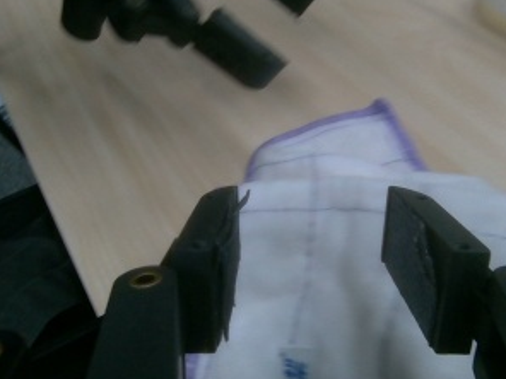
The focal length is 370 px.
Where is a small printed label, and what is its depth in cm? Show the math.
Pixel: (294, 355)
Edge pixels: (282, 370), (310, 370)
Size in the image = 310 - 282 = 28 px
True size ≈ 1.0 cm
Depth = focal length * true size / size in the image = 370 * 1.0 / 28 = 13.2 cm
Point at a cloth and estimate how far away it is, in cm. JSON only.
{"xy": [327, 338], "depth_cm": 14.2}
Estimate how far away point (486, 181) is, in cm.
19.0
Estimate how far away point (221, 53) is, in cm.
16.9
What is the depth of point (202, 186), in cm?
20.1
